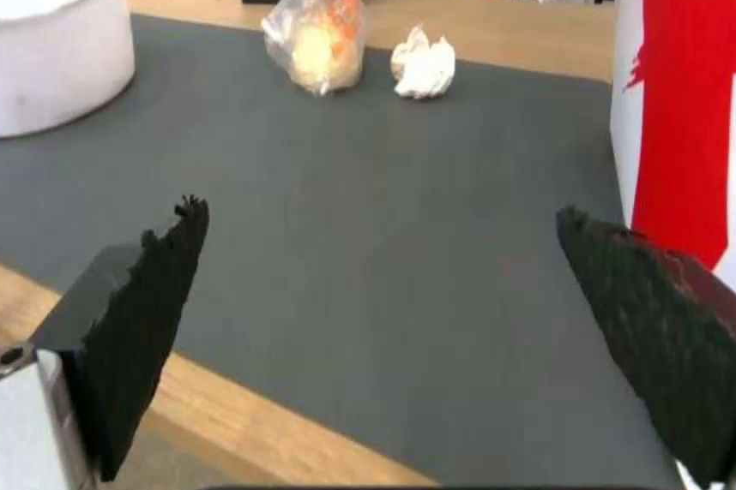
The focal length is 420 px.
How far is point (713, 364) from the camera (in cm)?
7.2
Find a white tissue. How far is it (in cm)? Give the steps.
Location: (421, 66)
Opposite edges: (391, 62), (455, 62)
Size in pixels = 455 - 391 = 64 px
True size: about 6.6 cm
Distance from the camera = focal length * true size / size in pixels = 420 * 6.6 / 64 = 43.3 cm
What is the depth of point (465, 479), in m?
0.19
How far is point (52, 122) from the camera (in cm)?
41.3
